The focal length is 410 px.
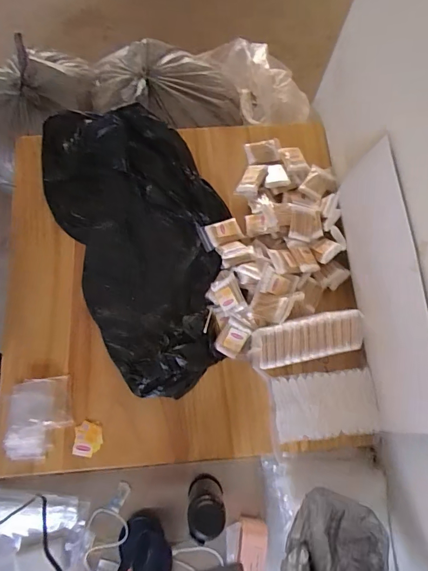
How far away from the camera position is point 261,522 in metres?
0.801

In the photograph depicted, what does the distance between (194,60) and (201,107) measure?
16.2 cm

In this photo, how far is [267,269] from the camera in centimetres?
85.9

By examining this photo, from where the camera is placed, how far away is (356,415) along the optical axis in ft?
2.484

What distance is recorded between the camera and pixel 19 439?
799mm

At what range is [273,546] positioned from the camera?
81.7 cm

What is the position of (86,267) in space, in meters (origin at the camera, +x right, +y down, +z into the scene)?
(-0.288, -0.040, 0.933)

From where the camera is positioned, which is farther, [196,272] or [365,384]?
[196,272]

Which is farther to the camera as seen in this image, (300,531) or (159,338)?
(159,338)

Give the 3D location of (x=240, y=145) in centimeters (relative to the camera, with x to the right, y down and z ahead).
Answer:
(6.8, -35.3, 104.2)

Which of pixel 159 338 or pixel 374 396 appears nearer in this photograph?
pixel 374 396

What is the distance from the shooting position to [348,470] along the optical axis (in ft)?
2.687

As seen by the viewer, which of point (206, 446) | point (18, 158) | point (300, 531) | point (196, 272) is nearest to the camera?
point (300, 531)

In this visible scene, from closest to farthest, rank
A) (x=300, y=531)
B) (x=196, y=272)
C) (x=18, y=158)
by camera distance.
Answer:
(x=300, y=531) → (x=196, y=272) → (x=18, y=158)

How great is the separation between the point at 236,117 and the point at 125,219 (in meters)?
0.492

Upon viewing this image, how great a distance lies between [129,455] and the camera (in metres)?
0.817

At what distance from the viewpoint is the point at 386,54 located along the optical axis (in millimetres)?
979

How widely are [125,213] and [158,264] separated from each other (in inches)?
5.83

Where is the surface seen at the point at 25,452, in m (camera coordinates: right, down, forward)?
(-0.365, 0.323, 0.797)

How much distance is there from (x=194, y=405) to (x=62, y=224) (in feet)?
1.682

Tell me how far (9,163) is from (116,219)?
1.874 ft

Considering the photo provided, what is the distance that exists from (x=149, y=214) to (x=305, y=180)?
0.374 m

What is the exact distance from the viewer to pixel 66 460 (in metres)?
0.807
